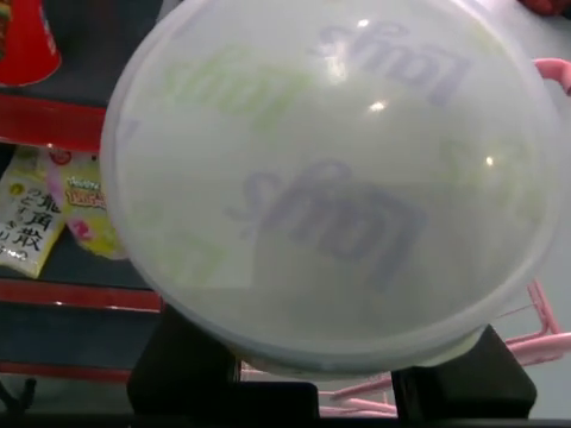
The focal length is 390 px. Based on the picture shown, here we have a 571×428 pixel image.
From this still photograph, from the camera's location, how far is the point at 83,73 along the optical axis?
1.089 feet

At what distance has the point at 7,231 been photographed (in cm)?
64.7

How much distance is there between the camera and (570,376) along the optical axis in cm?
137.0

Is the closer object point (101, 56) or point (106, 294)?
point (101, 56)

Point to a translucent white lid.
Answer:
(337, 178)

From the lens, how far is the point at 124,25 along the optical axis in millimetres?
379

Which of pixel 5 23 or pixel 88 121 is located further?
pixel 88 121

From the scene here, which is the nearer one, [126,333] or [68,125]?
[68,125]

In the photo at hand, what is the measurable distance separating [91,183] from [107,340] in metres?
0.582

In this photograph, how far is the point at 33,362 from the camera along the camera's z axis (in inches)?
36.85

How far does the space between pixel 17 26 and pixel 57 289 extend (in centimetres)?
50.1

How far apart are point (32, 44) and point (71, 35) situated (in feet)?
0.244

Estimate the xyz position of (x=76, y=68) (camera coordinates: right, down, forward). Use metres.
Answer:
(-0.182, -0.127, 0.333)

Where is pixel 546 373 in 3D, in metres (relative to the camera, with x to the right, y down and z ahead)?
(0.900, 0.553, 1.354)

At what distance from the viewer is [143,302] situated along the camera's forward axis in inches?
26.56

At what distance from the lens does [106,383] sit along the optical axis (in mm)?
1021

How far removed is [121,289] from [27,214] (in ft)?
0.702

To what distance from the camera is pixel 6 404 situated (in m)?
0.943
